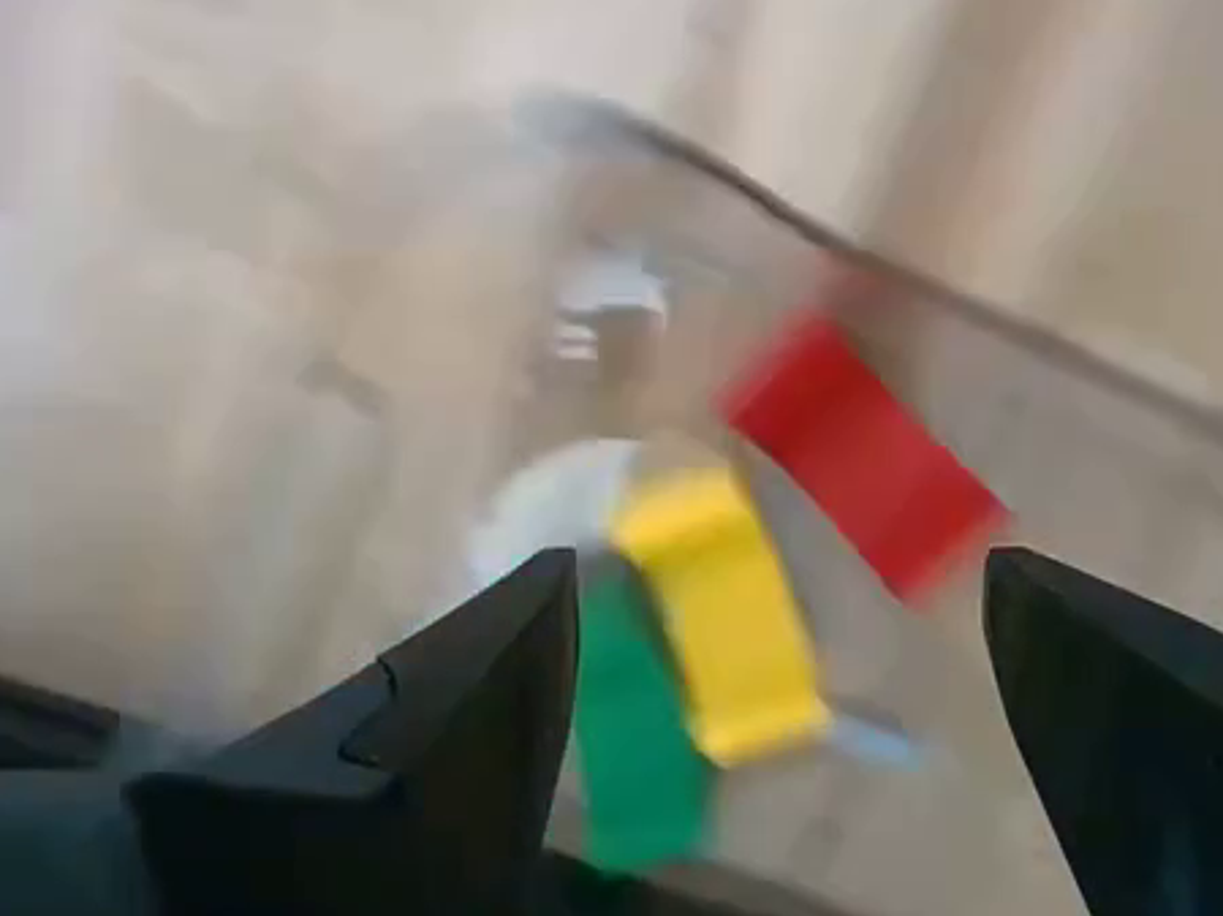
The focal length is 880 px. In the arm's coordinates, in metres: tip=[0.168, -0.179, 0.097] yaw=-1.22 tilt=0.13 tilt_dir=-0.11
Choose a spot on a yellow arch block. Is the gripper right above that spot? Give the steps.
Yellow arch block: at (688, 531)
Spot straight below the gripper: (709, 421)
Offset right in the image ≈ -0.006 m
Offset up in the image ≈ -0.019 m
Image right, in the arm's axes = (cos(yaw), sin(yaw)) = (cos(-1.22), sin(-1.22)) = (0.344, -0.939)
Image up, in the arm's axes = (-sin(yaw), cos(yaw)) = (0.939, 0.344)
Move = offset right · image right + offset up · image up = -0.006 · (0.344, -0.939) + (-0.019) · (0.939, 0.344) = (-0.020, -0.001) m
Goal = tip + move = (0.168, -0.179) + (-0.020, -0.001) = (0.148, -0.180) m
Length of the move = √((-0.020)² + (-0.001)²) = 0.02002 m
Lined up (within 0.02 m)? 0.02002 ≥ 0.02, so no
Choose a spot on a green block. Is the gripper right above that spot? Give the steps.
Green block: at (645, 770)
Spot straight below the gripper: (709, 421)
Offset right in the image ≈ -0.018 m
Offset up in the image ≈ -0.083 m
Image right, in the arm's axes = (cos(yaw), sin(yaw)) = (cos(-1.22), sin(-1.22)) = (0.344, -0.939)
Image up, in the arm's axes = (-sin(yaw), cos(yaw)) = (0.939, 0.344)
Move = offset right · image right + offset up · image up = -0.018 · (0.344, -0.939) + (-0.083) · (0.939, 0.344) = (-0.084, -0.012) m
Goal = tip + move = (0.168, -0.179) + (-0.084, -0.012) = (0.084, -0.191) m
Length of the move = √((-0.084)² + (-0.012)²) = 0.085 m
Lined up (within 0.02 m)? 0.085 ≥ 0.02, so no
